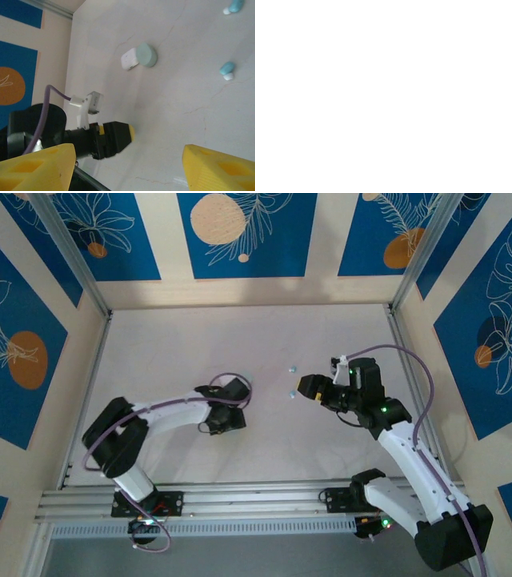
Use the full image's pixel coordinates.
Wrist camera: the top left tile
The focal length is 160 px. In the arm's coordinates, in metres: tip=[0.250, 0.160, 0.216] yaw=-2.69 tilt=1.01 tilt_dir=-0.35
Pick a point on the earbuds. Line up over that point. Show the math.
Earbuds: at (227, 70)
Spot straight below the gripper: (231, 136)
Gap right in the picture ≈ 0.007 m, ignoring height (the point only appears left of the landing spot because of the viewpoint)
Gap up in the picture ≈ 0.097 m
Picture right, in the arm's axes = (cos(yaw), sin(yaw)) = (cos(-2.69), sin(-2.69)) = (-0.900, -0.436)
Picture up, in the arm's axes = (-sin(yaw), cos(yaw)) = (0.436, -0.900)
Move = gap right × picture right + gap up × picture up = 0.007 × (-0.900, -0.436) + 0.097 × (0.436, -0.900) = (0.036, -0.090) m
Target = tip + move = (0.250, 0.160) + (0.036, -0.090) = (0.286, 0.070) m
Distance to move = √(0.036² + (-0.090)²) = 0.097 m
Lined up before the move (within 0.02 m)? 0.097 ≥ 0.02, so no
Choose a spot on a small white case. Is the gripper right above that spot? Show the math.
Small white case: at (128, 59)
Spot straight below the gripper: (231, 136)
Gap right in the picture ≈ -0.202 m
Gap up in the picture ≈ 0.177 m
Picture right, in the arm's axes = (cos(yaw), sin(yaw)) = (cos(-2.69), sin(-2.69)) = (-0.900, -0.436)
Picture up, in the arm's axes = (-sin(yaw), cos(yaw)) = (0.436, -0.900)
Move = gap right × picture right + gap up × picture up = -0.202 × (-0.900, -0.436) + 0.177 × (0.436, -0.900) = (0.259, -0.071) m
Target = tip + move = (0.250, 0.160) + (0.259, -0.071) = (0.509, 0.089) m
Distance to move = √(0.259² + (-0.071)²) = 0.269 m
Lined up (within 0.02 m)? 0.269 ≥ 0.02, so no
